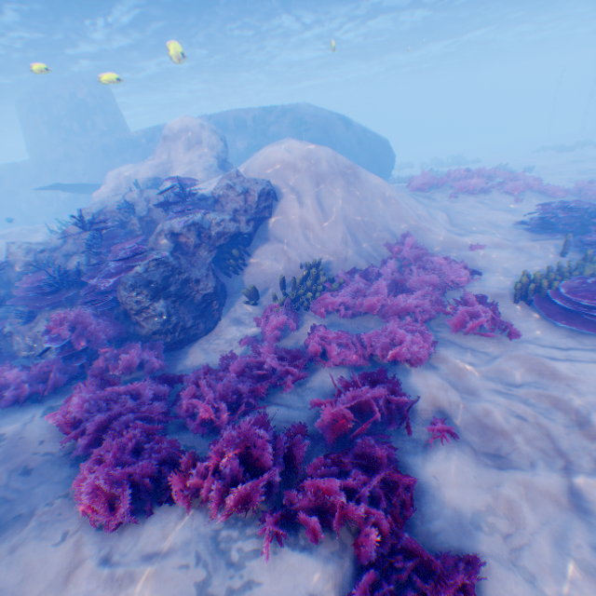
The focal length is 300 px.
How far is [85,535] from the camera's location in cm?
305

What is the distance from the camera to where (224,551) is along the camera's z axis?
291 centimetres

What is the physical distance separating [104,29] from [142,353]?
25708 millimetres

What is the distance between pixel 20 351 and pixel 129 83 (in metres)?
37.6

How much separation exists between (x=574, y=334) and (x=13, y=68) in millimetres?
38968

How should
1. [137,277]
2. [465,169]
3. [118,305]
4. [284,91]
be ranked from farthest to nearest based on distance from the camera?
1. [284,91]
2. [465,169]
3. [118,305]
4. [137,277]

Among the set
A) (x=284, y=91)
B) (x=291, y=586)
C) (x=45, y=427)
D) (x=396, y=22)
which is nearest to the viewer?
(x=291, y=586)

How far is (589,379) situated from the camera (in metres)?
4.73

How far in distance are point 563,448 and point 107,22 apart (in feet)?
97.3

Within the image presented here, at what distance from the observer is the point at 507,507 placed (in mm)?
3338

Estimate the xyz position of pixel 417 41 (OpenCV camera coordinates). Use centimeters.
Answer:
(1346, -2887, 3353)

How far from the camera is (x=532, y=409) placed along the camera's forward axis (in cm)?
440

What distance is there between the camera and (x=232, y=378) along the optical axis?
16.7 ft

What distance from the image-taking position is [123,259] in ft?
20.4

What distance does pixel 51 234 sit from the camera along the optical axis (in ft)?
45.7

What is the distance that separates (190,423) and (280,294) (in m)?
4.50

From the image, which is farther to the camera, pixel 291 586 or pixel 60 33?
pixel 60 33

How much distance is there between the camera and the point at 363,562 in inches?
108

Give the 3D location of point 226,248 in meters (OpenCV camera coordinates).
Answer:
(-1.98, -1.38, 8.27)

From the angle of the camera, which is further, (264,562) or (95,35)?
(95,35)

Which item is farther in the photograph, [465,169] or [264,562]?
[465,169]

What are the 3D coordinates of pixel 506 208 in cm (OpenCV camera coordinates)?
(886, -382, 1268)

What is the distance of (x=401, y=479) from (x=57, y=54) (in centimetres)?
3453
